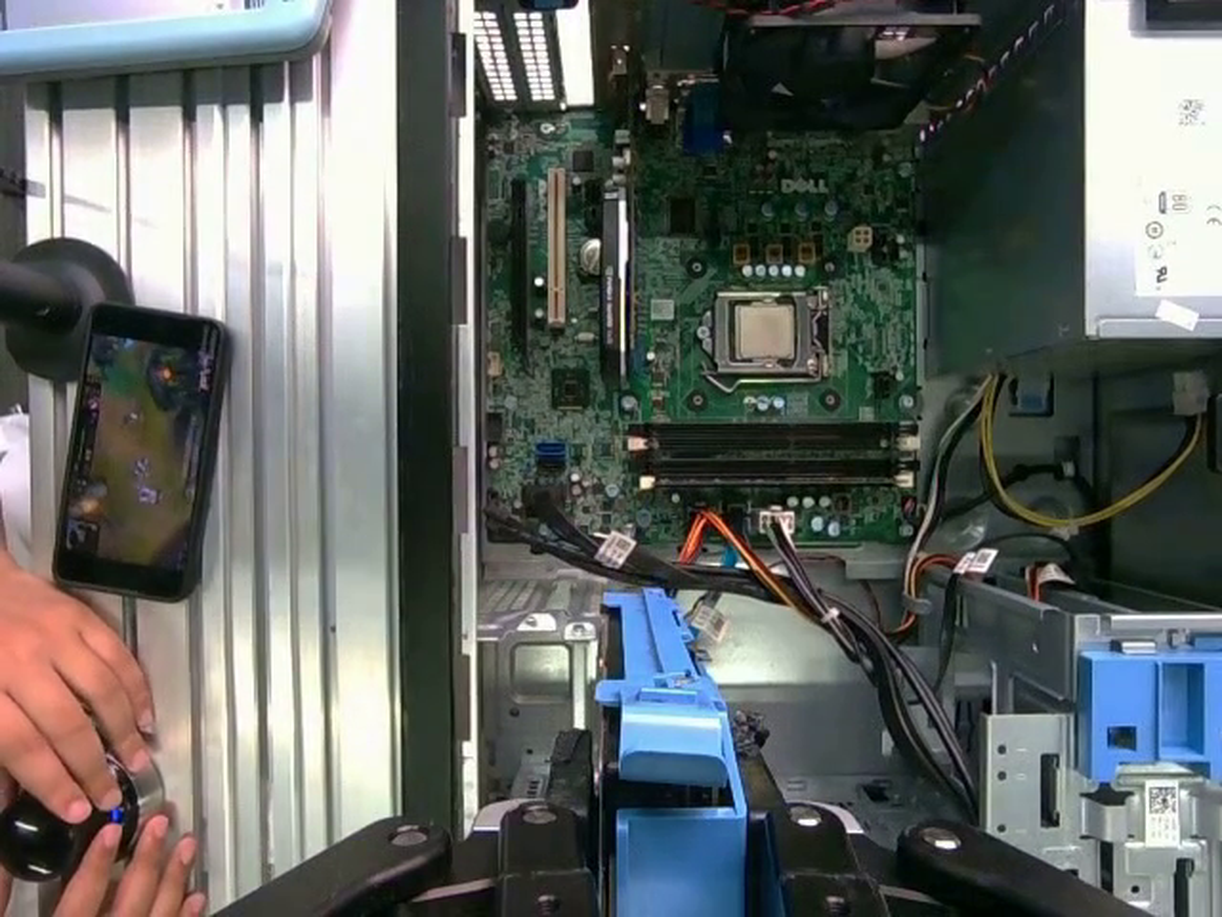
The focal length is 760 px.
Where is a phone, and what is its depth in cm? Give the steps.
Position in the image: (149, 392)
Opposite edges: (123, 592), (160, 311)
Size in pixels = √((160 − 123)² + (592 − 311)²) = 283 px
True size ≈ 16.3 cm
Depth = focal length × true size ÷ size in pixels = 760 × 16.3 ÷ 283 = 43.8 cm
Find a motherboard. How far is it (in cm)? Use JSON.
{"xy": [701, 342], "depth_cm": 42.2}
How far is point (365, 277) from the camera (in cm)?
43.8
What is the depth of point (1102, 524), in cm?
41.7
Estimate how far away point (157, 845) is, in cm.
42.3
